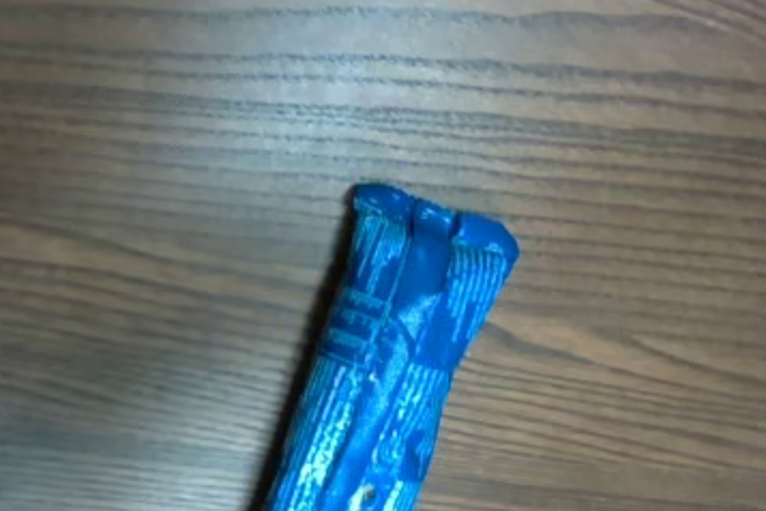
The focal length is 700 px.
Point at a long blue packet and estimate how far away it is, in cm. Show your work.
Location: (434, 256)
Edges: (290, 425), (426, 471)
Span in the image = sqrt((426 - 290)^2 + (471 - 425)^2) = 144 px
Real span: about 5.3 cm
Distance from the camera = focal length * real span / span in the image = 700 * 5.3 / 144 = 25.8 cm
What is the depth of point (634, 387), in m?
0.298
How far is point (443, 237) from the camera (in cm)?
24.0
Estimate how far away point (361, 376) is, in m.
0.239
